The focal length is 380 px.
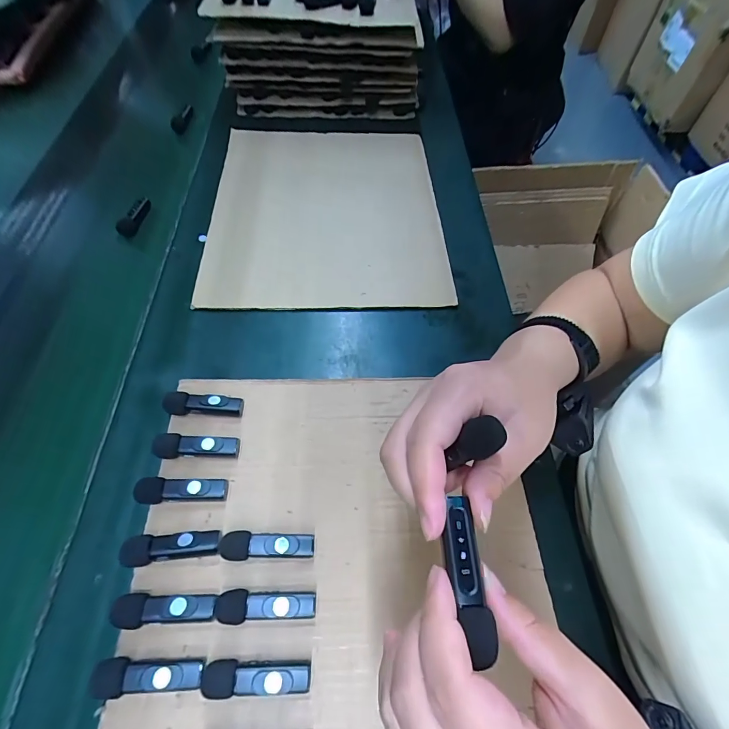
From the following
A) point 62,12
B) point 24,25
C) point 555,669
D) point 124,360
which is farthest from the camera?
point 62,12

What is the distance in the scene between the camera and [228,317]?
0.414 metres

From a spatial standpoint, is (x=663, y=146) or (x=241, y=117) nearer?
(x=241, y=117)

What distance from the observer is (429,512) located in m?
0.174

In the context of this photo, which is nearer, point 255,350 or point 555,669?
point 555,669

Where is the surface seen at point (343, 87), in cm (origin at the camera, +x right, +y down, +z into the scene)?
(-3.2, -42.9, 59.2)

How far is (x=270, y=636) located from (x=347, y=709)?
0.211ft

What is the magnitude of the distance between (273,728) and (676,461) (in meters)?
0.287

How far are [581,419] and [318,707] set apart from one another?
258 millimetres

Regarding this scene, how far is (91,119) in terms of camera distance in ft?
2.461

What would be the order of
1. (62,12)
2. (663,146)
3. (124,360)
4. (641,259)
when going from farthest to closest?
(663,146) → (62,12) → (124,360) → (641,259)

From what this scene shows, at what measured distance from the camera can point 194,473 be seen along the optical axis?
0.306 metres

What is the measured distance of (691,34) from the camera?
49.68 inches

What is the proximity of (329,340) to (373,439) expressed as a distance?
12.8 cm

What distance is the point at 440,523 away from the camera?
0.173 metres

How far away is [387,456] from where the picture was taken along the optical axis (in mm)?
199

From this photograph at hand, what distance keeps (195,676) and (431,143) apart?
28.67 inches

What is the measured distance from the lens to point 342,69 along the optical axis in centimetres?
56.0

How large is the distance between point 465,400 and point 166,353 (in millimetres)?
328

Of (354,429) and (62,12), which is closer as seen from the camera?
(354,429)

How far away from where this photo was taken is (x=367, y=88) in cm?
59.4

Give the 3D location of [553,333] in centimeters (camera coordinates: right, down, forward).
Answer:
(14.0, -2.3, 28.1)

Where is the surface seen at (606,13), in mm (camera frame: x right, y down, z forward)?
(1045, -1517, 1652)
